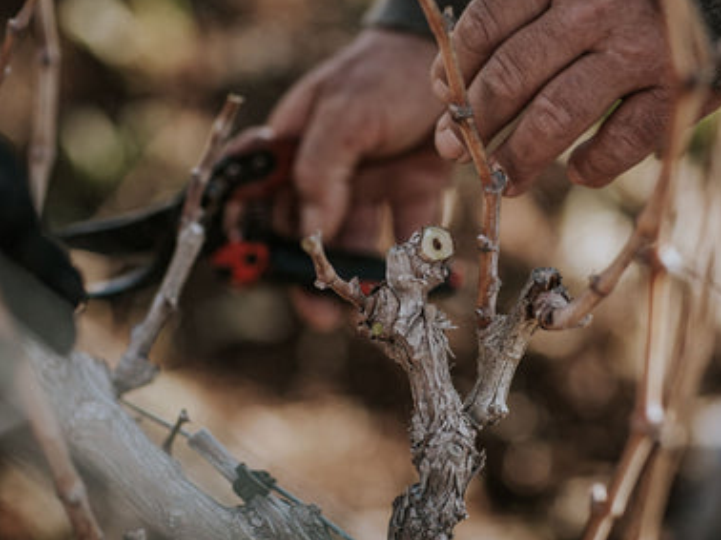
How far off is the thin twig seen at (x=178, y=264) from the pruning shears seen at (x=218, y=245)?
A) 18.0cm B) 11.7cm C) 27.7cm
B) 11.7cm
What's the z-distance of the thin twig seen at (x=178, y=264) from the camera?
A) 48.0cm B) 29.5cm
A) 48.0cm
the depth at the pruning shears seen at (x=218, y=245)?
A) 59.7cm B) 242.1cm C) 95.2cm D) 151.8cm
A) 59.7cm
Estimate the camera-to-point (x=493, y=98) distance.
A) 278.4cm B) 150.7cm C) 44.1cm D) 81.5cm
C) 44.1cm
